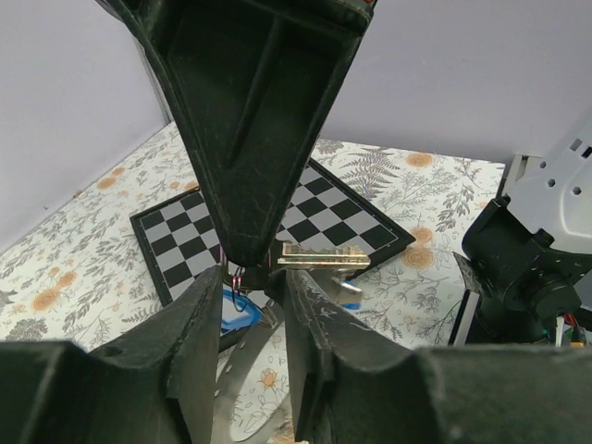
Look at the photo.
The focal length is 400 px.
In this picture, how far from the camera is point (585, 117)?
About 0.297 m from the camera.
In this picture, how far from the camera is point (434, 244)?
About 0.533 m from the camera.
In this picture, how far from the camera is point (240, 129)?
About 0.124 m from the camera.
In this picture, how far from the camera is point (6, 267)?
About 0.628 m from the camera.
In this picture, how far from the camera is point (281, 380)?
About 0.420 m from the camera.
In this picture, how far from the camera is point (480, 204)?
About 0.575 m from the camera.
